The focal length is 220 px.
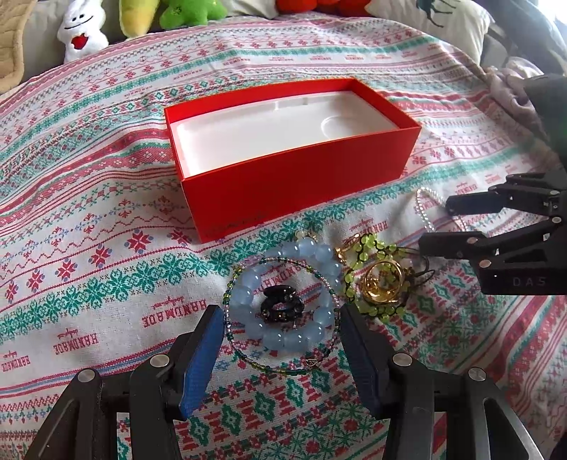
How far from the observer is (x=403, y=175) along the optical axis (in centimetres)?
21.4

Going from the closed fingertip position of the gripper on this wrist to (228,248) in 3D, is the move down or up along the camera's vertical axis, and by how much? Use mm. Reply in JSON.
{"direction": "up", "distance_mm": 28}

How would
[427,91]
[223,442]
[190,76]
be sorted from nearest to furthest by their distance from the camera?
[223,442] → [190,76] → [427,91]

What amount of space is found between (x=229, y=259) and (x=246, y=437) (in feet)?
0.352

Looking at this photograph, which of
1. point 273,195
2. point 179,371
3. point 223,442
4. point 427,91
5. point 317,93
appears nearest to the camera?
point 179,371

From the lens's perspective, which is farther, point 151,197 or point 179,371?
point 151,197

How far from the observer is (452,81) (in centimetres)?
37.2

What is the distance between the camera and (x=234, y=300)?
0.478ft

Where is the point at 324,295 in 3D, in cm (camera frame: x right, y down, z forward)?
(2.5, 3.5, 15.2)

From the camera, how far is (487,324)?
12.8 cm

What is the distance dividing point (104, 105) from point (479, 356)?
0.464 meters

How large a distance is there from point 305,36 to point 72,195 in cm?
43.7

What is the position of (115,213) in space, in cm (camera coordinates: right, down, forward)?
(-11.7, -1.8, 15.3)

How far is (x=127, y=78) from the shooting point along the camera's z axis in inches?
10.79

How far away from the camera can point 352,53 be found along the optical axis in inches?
14.56

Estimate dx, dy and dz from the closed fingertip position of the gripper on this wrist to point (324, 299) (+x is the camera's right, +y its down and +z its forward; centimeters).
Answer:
(2.4, 0.2, 2.0)

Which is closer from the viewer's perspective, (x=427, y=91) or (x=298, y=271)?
(x=298, y=271)

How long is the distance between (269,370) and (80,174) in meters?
0.219

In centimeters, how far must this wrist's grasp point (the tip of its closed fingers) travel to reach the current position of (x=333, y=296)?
3.7

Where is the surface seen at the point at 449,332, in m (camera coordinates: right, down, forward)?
(0.106, 0.060, 0.134)

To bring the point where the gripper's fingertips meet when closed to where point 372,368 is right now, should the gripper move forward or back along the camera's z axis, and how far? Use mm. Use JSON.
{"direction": "back", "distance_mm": 57}

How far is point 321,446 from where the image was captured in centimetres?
9.9

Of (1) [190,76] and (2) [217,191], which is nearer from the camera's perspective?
(2) [217,191]

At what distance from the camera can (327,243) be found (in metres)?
0.173

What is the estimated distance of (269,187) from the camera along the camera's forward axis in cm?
15.4

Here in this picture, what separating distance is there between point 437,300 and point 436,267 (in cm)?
2.9

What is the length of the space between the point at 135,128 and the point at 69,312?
17.6cm
